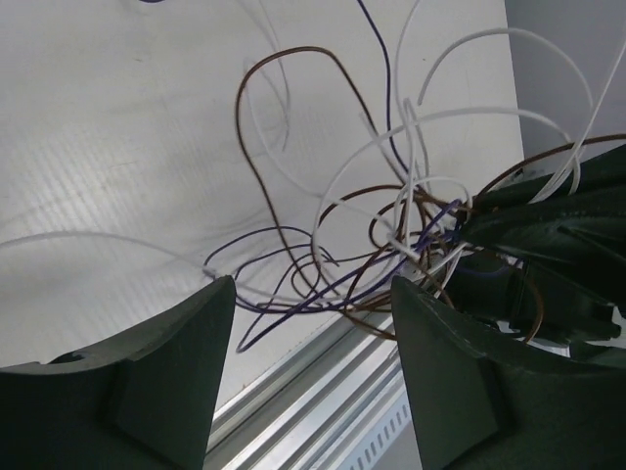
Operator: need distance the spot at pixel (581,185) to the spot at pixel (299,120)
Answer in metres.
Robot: 0.201 metres
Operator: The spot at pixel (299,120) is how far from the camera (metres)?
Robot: 0.296 metres
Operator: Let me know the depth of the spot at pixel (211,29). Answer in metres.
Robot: 0.248 metres
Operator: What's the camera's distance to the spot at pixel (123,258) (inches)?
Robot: 8.8 inches
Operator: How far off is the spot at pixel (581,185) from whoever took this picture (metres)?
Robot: 0.146 metres
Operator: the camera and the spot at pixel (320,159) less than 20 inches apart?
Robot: Yes
